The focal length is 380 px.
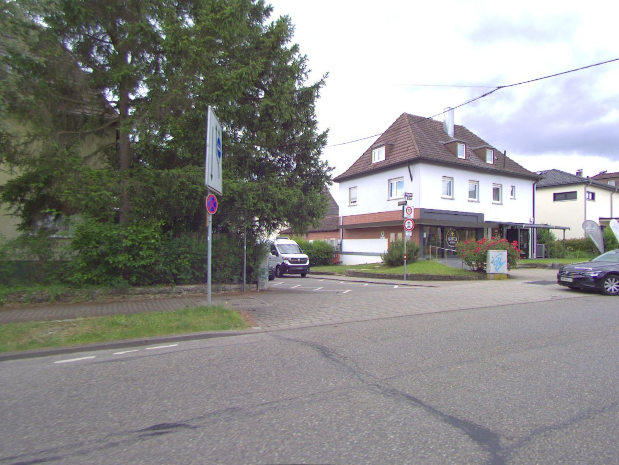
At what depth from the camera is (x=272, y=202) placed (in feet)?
36.3

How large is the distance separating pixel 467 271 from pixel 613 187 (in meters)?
31.6

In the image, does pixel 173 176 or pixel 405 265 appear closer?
pixel 173 176

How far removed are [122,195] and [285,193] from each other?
4282 millimetres

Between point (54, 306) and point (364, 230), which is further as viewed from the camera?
point (364, 230)

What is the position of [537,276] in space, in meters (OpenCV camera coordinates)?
(9.98, 1.84, 16.90)

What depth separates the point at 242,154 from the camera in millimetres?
11115

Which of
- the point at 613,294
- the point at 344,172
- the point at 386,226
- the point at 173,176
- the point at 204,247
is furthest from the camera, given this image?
the point at 344,172

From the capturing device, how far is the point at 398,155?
27203 mm

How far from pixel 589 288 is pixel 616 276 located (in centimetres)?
114

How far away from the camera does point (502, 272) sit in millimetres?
16937

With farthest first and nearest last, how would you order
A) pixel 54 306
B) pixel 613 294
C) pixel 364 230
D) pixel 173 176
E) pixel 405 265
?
pixel 364 230 → pixel 405 265 → pixel 613 294 → pixel 173 176 → pixel 54 306

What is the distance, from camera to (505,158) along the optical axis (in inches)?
1258

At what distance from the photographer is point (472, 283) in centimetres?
1501

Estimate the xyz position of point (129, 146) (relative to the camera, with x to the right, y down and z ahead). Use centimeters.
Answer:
(-571, -262, 1200)

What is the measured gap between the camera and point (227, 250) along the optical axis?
1158 cm

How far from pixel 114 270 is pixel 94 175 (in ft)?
7.84

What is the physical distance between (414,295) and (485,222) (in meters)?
17.9

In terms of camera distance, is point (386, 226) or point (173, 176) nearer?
point (173, 176)

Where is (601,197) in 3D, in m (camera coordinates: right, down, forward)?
(28.61, -3.29, 37.93)

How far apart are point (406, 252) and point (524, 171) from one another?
14.7 meters

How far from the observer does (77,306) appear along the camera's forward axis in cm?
807

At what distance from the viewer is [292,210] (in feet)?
38.7
